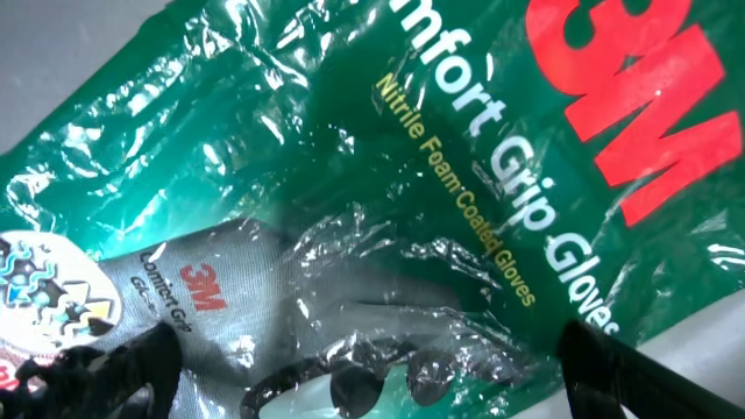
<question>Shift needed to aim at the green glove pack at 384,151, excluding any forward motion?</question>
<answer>0.3 centimetres to the right, 4.8 centimetres up.</answer>
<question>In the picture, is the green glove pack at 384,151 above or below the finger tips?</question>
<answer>Above.</answer>
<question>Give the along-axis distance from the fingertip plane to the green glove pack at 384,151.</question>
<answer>~0.8 centimetres.</answer>
